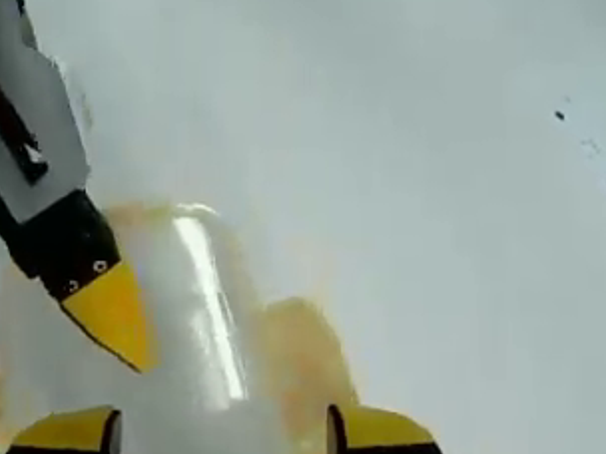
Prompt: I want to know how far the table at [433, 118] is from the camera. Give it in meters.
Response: Depth: 0.31 meters.

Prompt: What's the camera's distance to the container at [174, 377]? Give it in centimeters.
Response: It's roughly 21 centimeters from the lens.

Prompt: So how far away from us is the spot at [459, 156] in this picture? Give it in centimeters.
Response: The spot at [459, 156] sits about 30 centimeters away.

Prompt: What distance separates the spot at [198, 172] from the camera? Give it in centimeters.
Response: 26 centimeters.

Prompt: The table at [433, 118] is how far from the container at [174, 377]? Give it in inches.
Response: Somewhere around 10 inches.

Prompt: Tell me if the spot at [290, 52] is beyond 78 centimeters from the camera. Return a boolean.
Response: False

